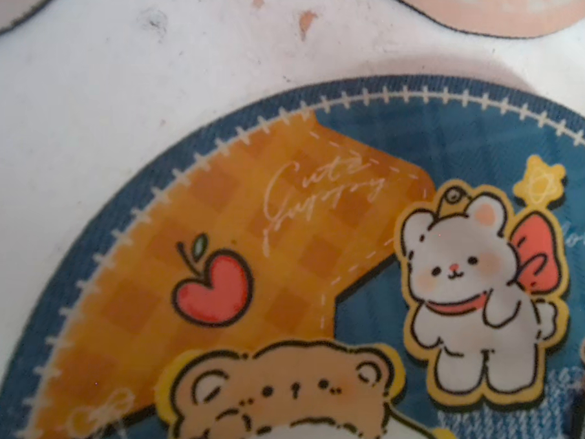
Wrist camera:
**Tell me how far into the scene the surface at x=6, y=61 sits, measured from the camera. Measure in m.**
I'd say 0.106 m.

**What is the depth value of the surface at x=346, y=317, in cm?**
11.4 cm from the camera.

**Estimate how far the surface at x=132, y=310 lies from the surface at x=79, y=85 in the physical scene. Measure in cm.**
They're about 4.6 cm apart.

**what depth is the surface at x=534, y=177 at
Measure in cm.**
Roughly 11.0 cm.

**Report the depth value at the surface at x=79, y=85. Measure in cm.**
Looks like 10.9 cm.

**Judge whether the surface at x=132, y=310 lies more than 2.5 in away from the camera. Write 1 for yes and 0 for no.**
1

